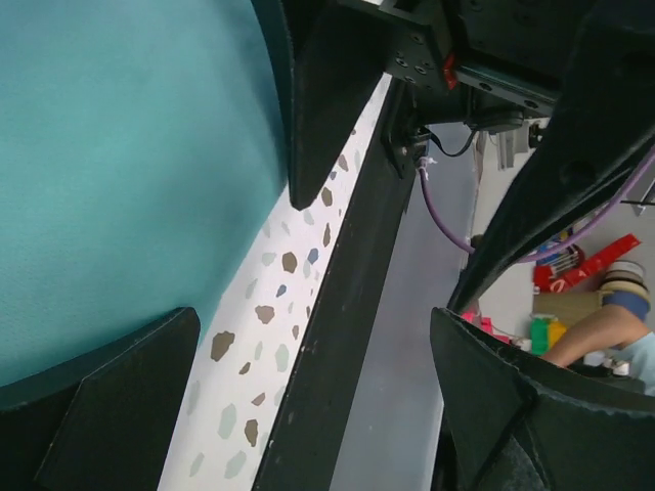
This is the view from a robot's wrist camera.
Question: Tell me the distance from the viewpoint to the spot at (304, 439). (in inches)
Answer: About 11.8 inches

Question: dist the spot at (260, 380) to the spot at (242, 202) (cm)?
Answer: About 13.3 centimeters

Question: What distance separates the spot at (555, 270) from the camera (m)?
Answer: About 2.286 meters

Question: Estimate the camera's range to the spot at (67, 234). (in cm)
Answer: About 11.3 centimeters

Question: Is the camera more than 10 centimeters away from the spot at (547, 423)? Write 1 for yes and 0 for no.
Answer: 0

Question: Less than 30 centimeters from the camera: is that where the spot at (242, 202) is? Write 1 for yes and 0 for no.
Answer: 1

